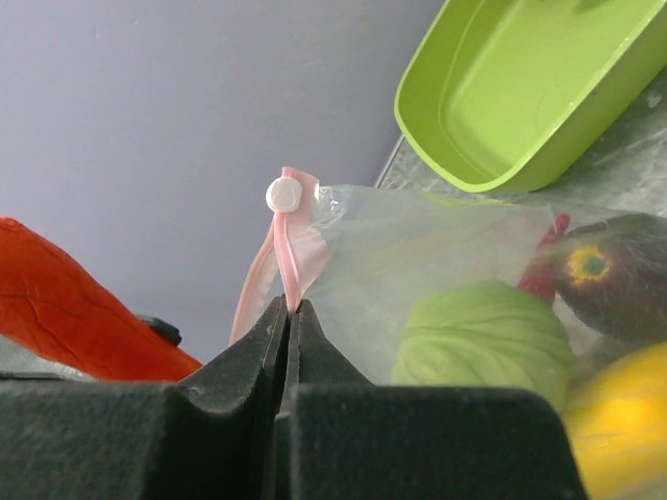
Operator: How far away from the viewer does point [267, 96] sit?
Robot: 67.6 centimetres
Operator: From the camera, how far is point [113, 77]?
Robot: 59.7 centimetres
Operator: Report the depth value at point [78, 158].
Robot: 63.1 centimetres
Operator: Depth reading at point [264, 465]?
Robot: 6.3 centimetres
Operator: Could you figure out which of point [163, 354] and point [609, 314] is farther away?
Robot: point [609, 314]
